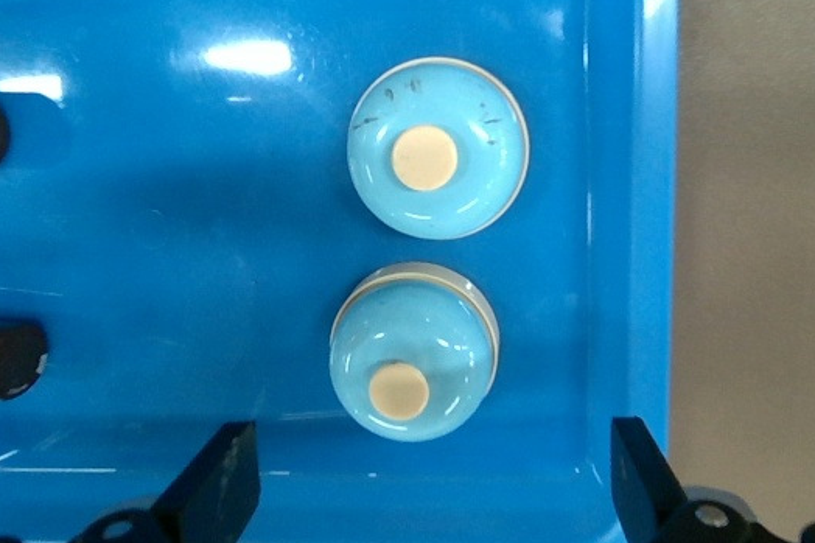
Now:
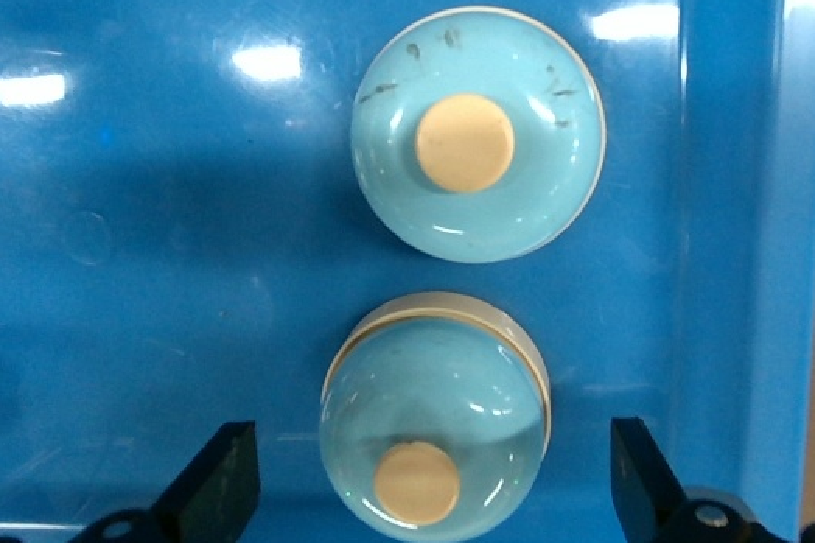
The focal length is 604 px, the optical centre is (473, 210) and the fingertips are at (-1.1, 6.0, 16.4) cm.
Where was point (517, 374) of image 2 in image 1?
[472, 320]
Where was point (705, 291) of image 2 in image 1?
[603, 255]
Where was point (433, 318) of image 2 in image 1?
[410, 280]
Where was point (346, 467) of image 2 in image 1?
[349, 384]
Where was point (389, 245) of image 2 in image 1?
[377, 227]
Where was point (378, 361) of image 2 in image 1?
[370, 311]
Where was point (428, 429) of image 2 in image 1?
[407, 355]
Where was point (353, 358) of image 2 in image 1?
[352, 310]
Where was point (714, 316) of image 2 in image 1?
[608, 273]
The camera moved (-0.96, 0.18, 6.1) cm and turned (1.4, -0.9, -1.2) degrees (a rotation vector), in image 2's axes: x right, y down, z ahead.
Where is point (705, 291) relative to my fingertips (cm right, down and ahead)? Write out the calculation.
Same point in image 1: (603, 255)
Lens distortion: small
Corrected for the turn = (603, 255) rotated by (-1.4, 0.9, 1.2) degrees = (612, 273)
Shift in x = 612 - 705 = -93 px
Pixels from centre = 612 - 473 = 139 px
Depth = (focal length * move right - pixels from centre * move ahead) / shift = (604 * (-0.96) - 139 * 6.1) / (-93) = (-579.84 - 847.9) / (-93) = -1427.74 / (-93) = 15.4 cm
Right of the camera = (x - centre x) * depth / focal length = (705 - 473) * 15.4 / 604 = 5.9 cm
Down from the camera = (y - centre y) * depth / focal length = (291 - 210) * 15.4 / 604 = 2.1 cm
From the fingertips = (right, down, depth) - fingertips = (5.9, 2.1, 15.4) - (-1.1, 6.0, 16.4) = (7.0, -3.9, -1.0) cm
If I closed now, would that point be between the fingertips? no
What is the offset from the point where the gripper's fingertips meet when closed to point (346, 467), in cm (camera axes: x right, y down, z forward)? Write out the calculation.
Same point in image 1: (349, 384)
Lens distortion: small
Corrected for the turn = (349, 384) rotated by (-1.4, 0.9, 1.2) degrees = (354, 397)
Shift in y = 397 - 467 = -70 px
Pixels from centre = 397 - 210 = 187 px
Depth = (focal length * move down - pixels from centre * move ahead) / shift = (604 * 0.18 - 187 * 6.1) / (-70) = (108.72 - 1140.7) / (-70) = -1031.98 / (-70) = 14.7 cm
Right of the camera = (x - centre x) * depth / focal length = (346 - 473) * 14.7 / 604 = -3.1 cm
Down from the camera = (y - centre y) * depth / focal length = (467 - 210) * 14.7 / 604 = 6.3 cm
From the fingertips = (right, down, depth) - fingertips = (-3.1, 6.3, 14.7) - (-1.1, 6.0, 16.4) = (-2.0, 0.3, -1.7) cm
If I closed now, would that point be between the fingertips? maybe
